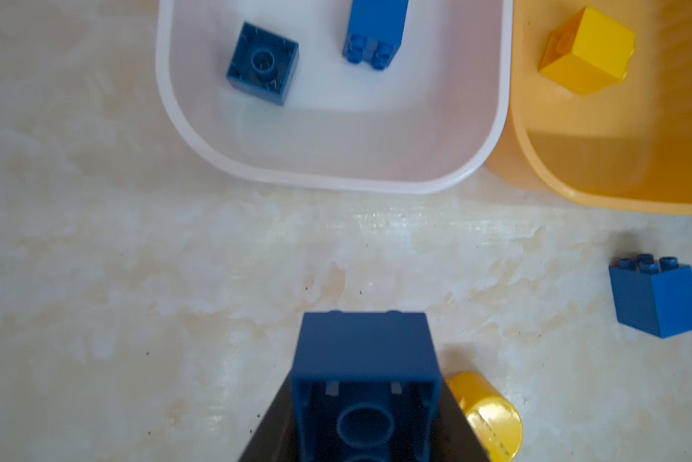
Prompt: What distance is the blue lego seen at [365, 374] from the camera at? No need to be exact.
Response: 8 centimeters from the camera.

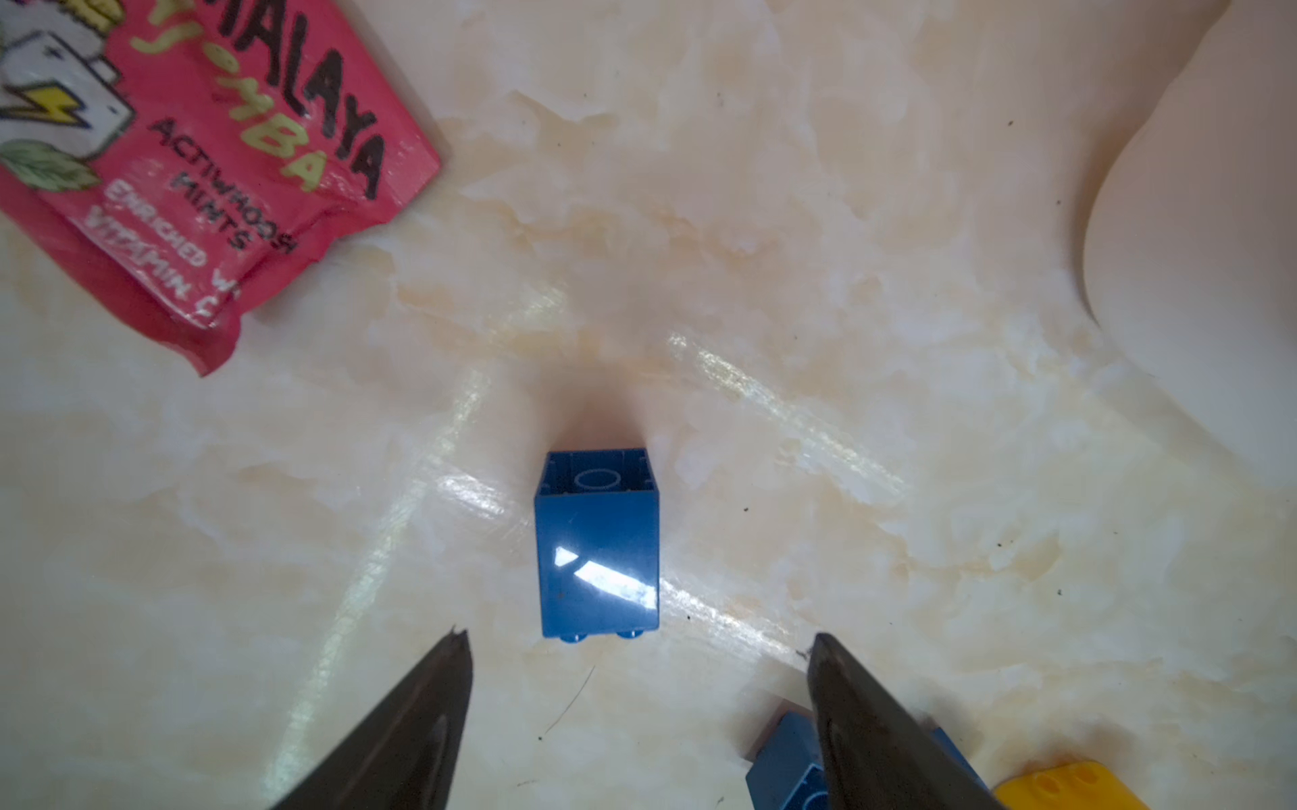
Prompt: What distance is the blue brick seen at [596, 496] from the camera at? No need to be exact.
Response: 11 centimeters from the camera.

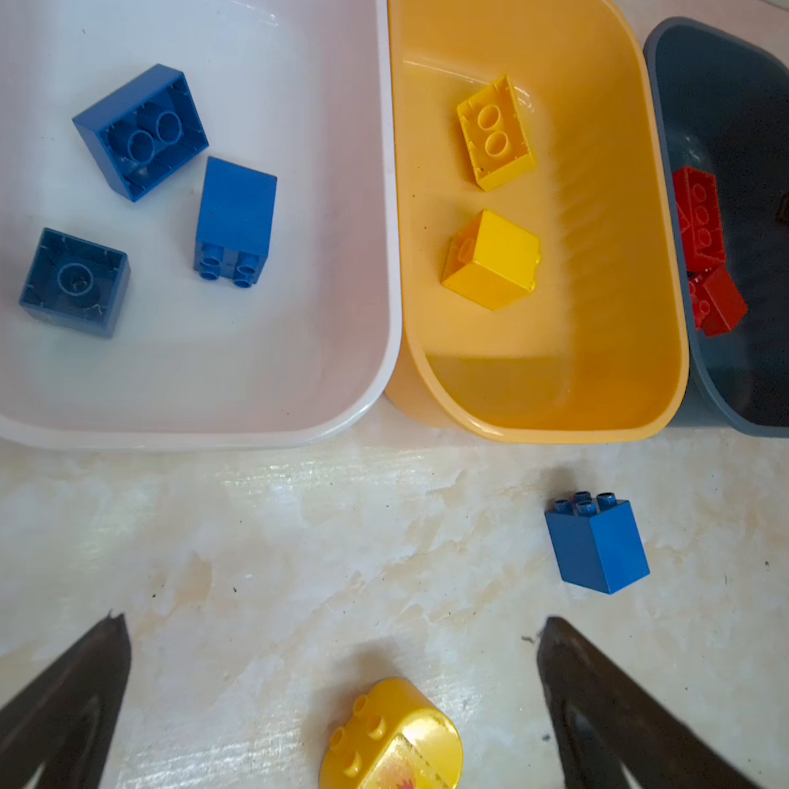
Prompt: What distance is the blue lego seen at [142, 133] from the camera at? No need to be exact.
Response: 20 centimeters from the camera.

